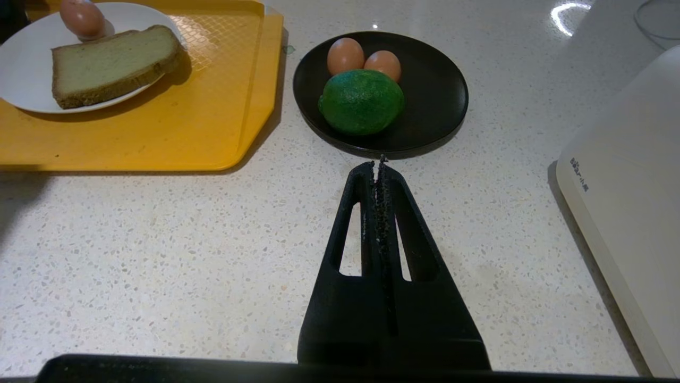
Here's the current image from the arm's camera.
### Of the white appliance at (x=632, y=186) and the black plate at (x=441, y=90), which sits deeper in the scene? Format: JSON
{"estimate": "black plate"}

### Depth estimate for point (x=551, y=174), please. [metres] Format: JSON
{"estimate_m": 0.363}

### Tell me how far into the scene point (x=261, y=155) sits, measured from the camera. [metres] Format: JSON
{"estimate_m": 0.354}

### At what distance from the camera does point (x=490, y=201) appear in metres? Format: JSON
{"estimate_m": 0.340}

### How far does the camera sit from point (x=150, y=309) in metres? Format: JSON
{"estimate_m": 0.270}

### Distance, point (x=490, y=201) to the black plate at (x=441, y=90) in metres? Format: JSON
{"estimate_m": 0.147}

